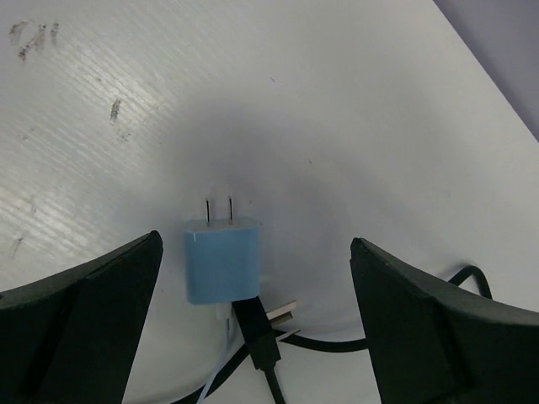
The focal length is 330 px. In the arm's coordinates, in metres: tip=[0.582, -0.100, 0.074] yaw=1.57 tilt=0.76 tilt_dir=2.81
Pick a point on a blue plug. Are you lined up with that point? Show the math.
Blue plug: pixel (221, 247)
Going straight down, the gripper lands at: (242, 228)
Gap right in the picture ≈ -0.011 m
Gap up in the picture ≈ -0.010 m
Picture right, in the arm's axes = (cos(yaw), sin(yaw)) = (cos(1.57), sin(1.57)) = (0.001, 1.000)
Picture up, in the arm's axes = (-sin(yaw), cos(yaw)) = (-1.000, 0.001)
Move = gap right · picture right + gap up · picture up = -0.011 · (0.001, 1.000) + (-0.010) · (-1.000, 0.001) = (0.010, -0.011) m
New position = tip + move = (0.582, -0.100) + (0.010, -0.011) = (0.592, -0.111) m
Distance to move = √(0.010² + (-0.011)²) = 0.015 m
Lined up (within 0.02 m)? 0.015 < 0.02, so yes
